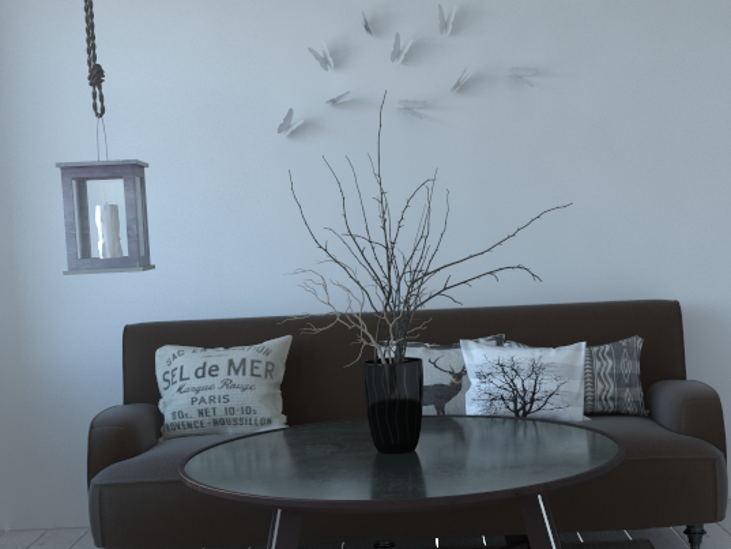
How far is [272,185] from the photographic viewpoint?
4.83 metres

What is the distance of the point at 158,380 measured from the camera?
4.50 metres

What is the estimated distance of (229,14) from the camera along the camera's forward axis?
4.80 m

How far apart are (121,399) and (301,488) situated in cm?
195

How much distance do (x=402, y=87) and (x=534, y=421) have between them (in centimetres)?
153

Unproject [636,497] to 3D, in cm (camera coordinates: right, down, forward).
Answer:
(87, 72, 383)

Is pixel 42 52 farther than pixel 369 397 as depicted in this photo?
Yes

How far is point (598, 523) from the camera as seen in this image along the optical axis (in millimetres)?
3849

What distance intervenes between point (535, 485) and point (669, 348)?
1.73 m

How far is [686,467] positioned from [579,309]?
2.96 ft

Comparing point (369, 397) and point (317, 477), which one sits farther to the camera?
point (369, 397)

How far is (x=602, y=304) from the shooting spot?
460 cm

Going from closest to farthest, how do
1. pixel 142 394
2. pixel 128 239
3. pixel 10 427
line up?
pixel 128 239 → pixel 142 394 → pixel 10 427

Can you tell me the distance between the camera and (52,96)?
4.84 m

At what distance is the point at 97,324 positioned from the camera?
16.0ft

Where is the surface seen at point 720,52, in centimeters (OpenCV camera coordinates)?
(139, -87, 474)

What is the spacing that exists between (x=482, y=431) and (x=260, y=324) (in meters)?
1.16

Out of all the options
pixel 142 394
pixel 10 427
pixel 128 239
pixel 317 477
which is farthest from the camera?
pixel 10 427

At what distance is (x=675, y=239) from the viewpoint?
4.78 meters

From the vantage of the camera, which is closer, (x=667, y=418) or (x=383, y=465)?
(x=383, y=465)

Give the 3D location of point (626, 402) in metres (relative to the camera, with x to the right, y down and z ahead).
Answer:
(0.95, 0.46, 4.34)

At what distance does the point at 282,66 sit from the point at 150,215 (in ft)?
2.59

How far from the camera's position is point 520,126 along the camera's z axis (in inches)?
188
